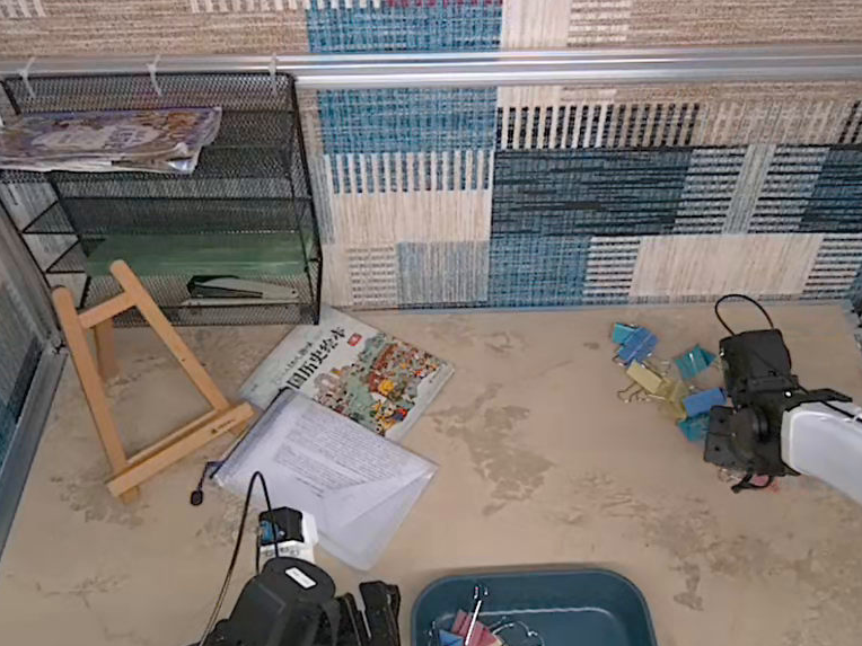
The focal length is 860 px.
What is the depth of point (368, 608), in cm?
73.8
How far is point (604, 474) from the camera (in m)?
1.06
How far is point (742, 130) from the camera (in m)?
1.05
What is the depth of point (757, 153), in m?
1.08
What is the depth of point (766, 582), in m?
0.96
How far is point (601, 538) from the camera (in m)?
1.00
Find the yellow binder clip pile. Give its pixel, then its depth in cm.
(644, 383), 113.3 cm
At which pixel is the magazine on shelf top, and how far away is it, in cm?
(173, 139), 88.3 cm
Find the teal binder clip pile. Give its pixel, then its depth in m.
(696, 359), 1.106 m
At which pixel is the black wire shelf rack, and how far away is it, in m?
(239, 224), 1.139 m
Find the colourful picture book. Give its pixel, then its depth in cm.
(384, 380), 113.9 cm
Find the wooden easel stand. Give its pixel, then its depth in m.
(227, 418), 1.050 m
